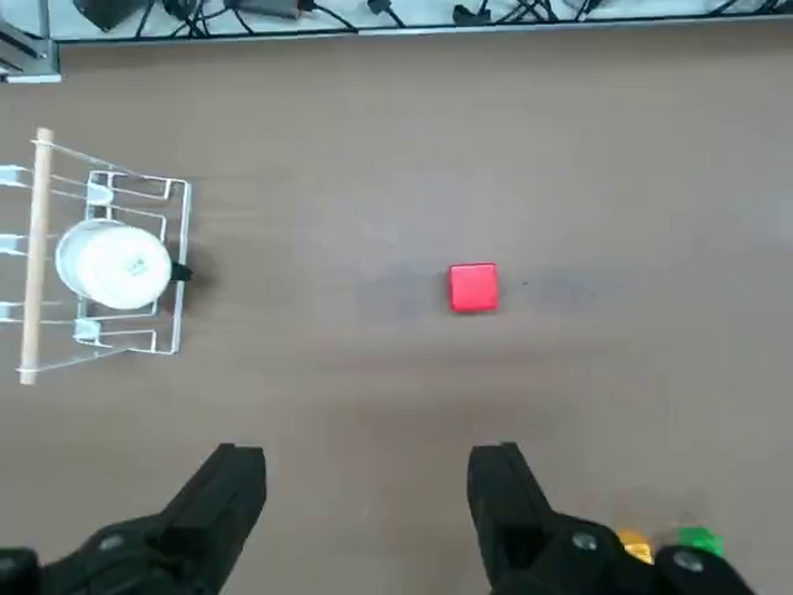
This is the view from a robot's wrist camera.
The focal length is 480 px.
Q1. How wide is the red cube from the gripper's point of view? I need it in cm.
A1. 5.3 cm.

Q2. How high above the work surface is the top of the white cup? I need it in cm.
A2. 15.8 cm.

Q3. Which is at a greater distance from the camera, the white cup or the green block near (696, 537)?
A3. The green block.

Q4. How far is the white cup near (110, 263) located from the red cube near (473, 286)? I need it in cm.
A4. 37.6 cm.

